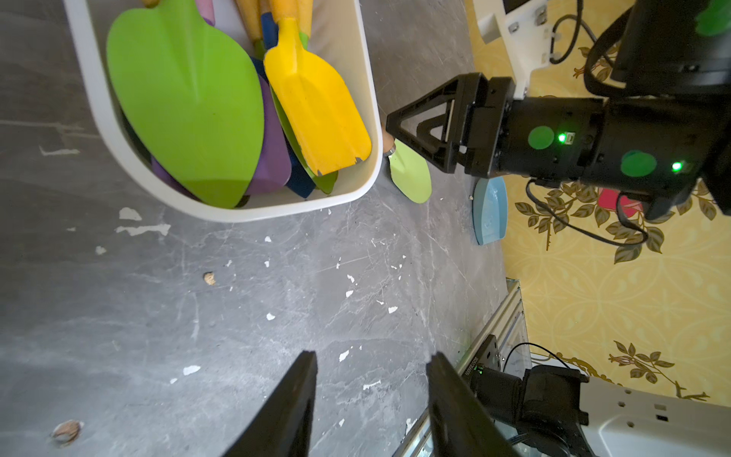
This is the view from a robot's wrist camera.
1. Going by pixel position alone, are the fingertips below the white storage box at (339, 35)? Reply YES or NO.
YES.
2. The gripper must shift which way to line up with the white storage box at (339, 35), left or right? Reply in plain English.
Measured against the claw, the white storage box at (339, 35) lies left.
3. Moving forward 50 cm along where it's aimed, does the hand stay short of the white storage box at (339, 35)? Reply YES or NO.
NO
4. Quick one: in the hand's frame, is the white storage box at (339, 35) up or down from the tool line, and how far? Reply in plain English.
The up/down offset of the white storage box at (339, 35) from the tool axis, in gripper coordinates, is 12.3 cm up.
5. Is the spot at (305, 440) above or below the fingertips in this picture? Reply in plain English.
The spot at (305, 440) appears below the fingertips in the picture.
